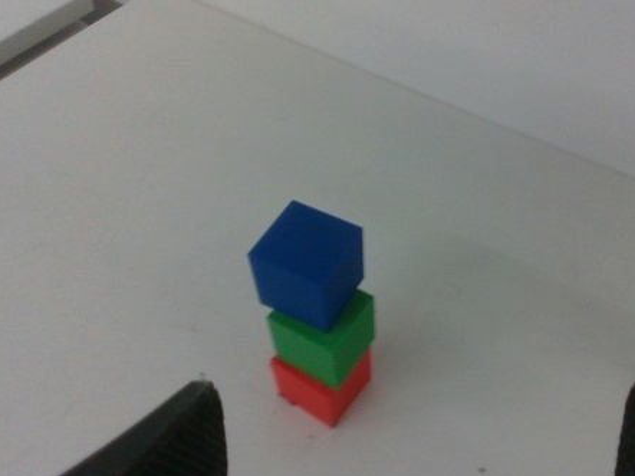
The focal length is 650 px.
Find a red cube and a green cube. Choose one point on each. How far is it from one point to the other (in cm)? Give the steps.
Red cube: at (318, 388), depth ≈ 43.0 cm
Green cube: at (325, 341), depth ≈ 39.3 cm
Difference across the image ≈ 3.7 cm
Depth difference = 43.0 - 39.3 = 3.7 cm
Straight-line distance = √(difference across the image² + depth difference²) = √(3.7² + 3.7²) = 5.2 cm
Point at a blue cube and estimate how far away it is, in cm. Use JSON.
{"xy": [306, 259], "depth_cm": 36.9}
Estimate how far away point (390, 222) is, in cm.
59.4
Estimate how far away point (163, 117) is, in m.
0.673
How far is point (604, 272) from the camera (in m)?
0.567
